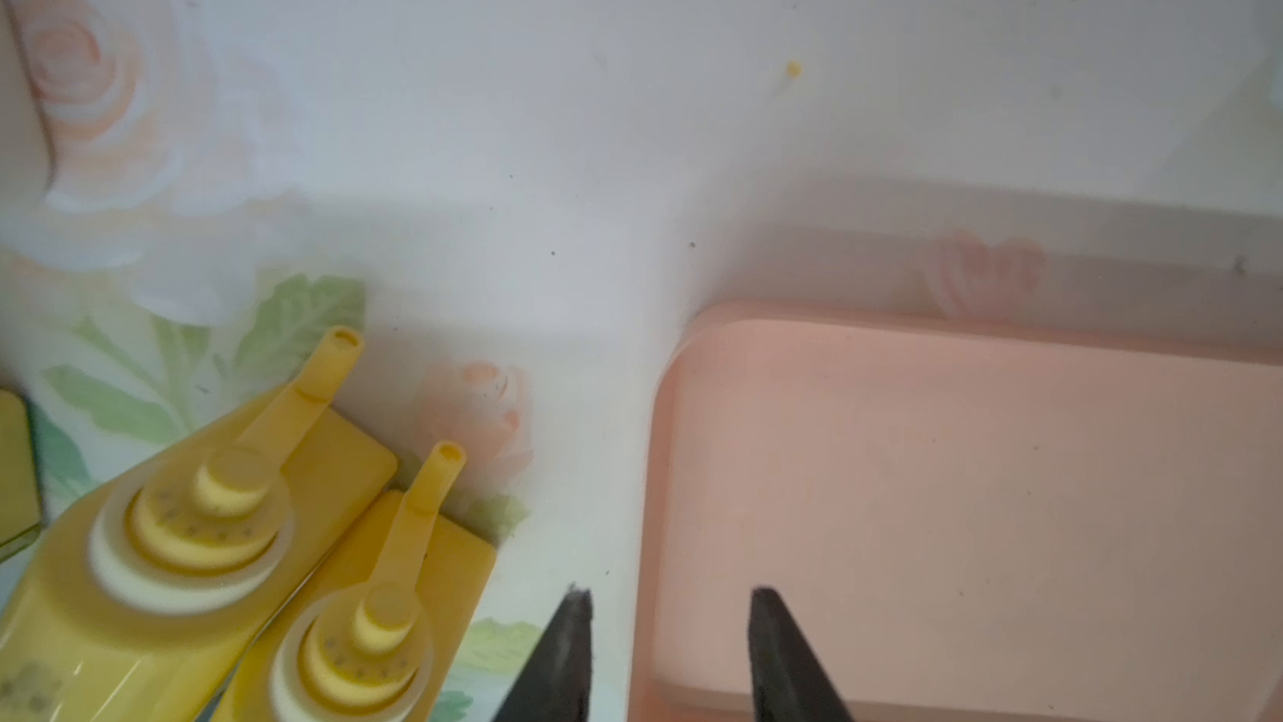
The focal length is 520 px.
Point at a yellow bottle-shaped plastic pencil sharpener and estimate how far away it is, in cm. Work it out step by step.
Position in the image: (170, 563)
Edges: (92, 493), (259, 629)
Apparent size = √((259 - 92)² + (629 - 493)²) = 215 px
Physical size ≈ 4.7 cm
Distance from the camera = focal length × physical size / apparent size = 520 × 4.7 / 215 = 11.4 cm
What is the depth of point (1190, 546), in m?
0.185
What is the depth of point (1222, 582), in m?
0.189
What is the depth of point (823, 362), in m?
0.168
